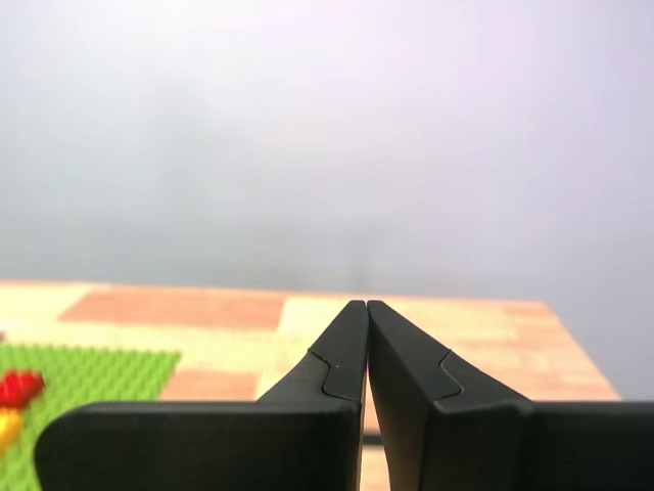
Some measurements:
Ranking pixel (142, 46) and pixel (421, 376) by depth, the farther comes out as pixel (142, 46).
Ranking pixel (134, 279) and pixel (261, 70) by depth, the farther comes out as pixel (134, 279).
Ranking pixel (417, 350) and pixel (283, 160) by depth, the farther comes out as pixel (283, 160).
